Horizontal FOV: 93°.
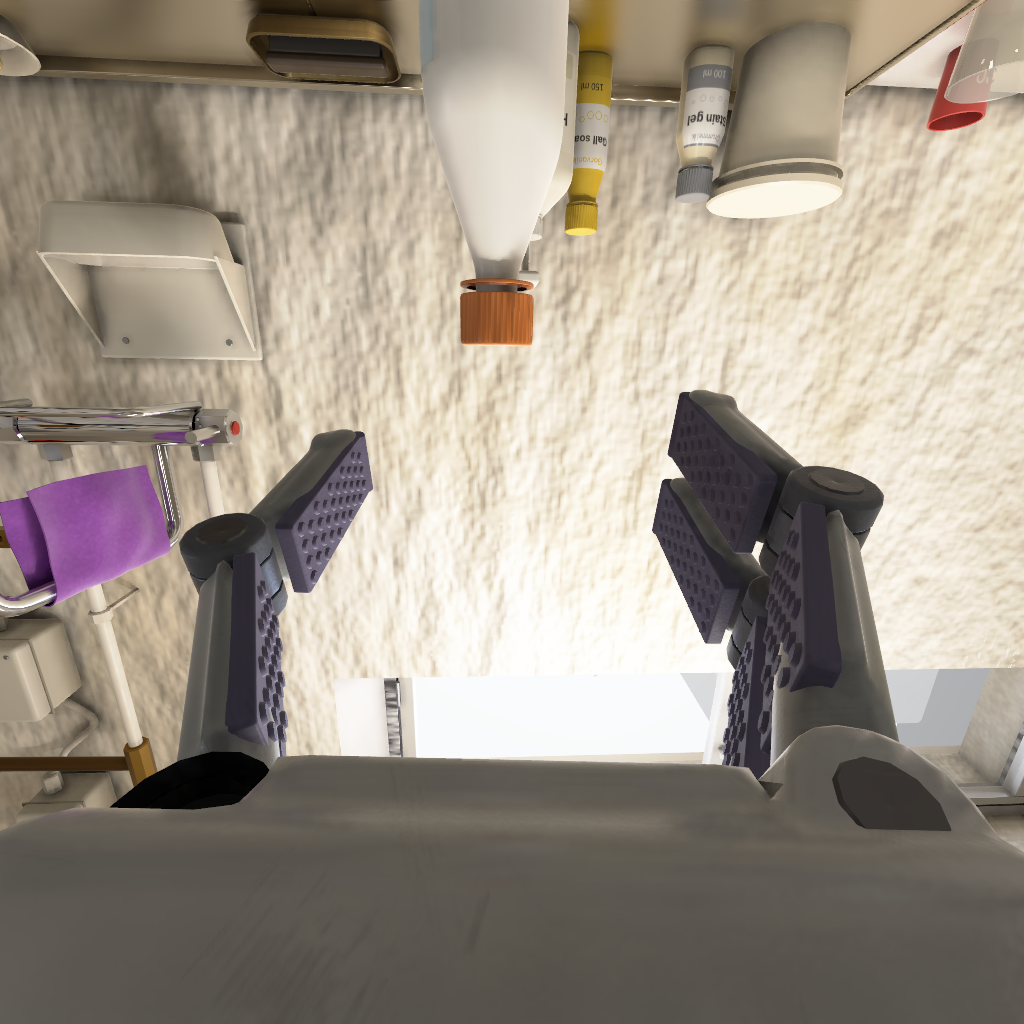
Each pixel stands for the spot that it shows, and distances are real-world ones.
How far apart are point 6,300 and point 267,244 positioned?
31.4cm

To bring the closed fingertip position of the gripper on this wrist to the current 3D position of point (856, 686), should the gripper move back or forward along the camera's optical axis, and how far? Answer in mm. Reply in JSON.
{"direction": "back", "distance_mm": 78}

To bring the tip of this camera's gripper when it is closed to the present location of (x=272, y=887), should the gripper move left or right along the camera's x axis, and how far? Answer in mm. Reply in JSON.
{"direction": "left", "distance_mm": 16}

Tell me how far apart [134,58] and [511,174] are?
0.59 meters

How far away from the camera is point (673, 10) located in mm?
408

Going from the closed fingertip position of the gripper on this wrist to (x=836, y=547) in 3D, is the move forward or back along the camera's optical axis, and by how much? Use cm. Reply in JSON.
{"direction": "back", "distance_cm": 6.0}

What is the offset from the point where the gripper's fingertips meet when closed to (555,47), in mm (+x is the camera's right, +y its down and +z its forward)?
(15, -168, 54)

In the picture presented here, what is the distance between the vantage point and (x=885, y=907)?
0.03 metres

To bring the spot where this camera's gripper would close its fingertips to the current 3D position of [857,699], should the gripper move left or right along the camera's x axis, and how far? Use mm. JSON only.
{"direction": "right", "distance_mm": 36}

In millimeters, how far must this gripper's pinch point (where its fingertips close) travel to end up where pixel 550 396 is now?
530

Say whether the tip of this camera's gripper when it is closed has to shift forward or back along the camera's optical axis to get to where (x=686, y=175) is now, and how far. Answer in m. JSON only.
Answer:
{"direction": "forward", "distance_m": 0.357}

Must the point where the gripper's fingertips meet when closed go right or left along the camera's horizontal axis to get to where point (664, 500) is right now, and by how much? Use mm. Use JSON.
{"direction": "right", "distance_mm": 42}

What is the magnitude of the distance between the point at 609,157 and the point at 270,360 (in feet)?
1.54

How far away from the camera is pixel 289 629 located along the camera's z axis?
0.72m

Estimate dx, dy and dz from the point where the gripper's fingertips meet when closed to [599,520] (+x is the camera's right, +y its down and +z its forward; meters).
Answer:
(0.124, 0.020, 0.565)

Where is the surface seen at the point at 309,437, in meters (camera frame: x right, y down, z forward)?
(-0.265, -0.098, 0.638)

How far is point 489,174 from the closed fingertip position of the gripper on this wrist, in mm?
134

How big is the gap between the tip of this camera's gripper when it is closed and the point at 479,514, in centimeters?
55.5

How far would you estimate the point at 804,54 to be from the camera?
1.396 ft

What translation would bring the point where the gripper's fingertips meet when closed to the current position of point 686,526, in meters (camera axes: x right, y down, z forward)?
(0.043, 0.011, -0.006)
